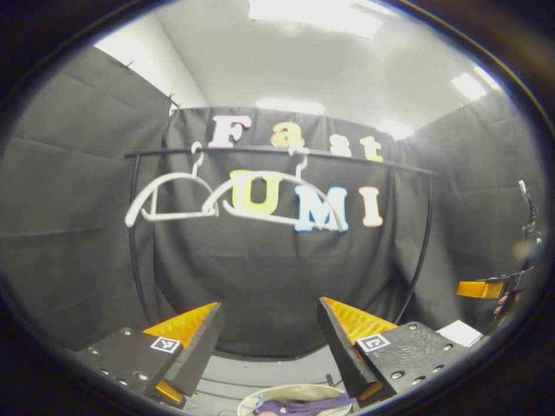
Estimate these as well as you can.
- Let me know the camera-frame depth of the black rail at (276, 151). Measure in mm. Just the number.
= 447
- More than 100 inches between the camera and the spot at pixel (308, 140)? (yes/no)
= no
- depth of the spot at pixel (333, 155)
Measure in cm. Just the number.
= 45.6
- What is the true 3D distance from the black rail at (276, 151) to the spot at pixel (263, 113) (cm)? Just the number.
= 107.0
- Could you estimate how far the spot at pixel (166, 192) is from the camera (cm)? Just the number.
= 100.2
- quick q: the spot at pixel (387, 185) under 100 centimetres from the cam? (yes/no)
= no
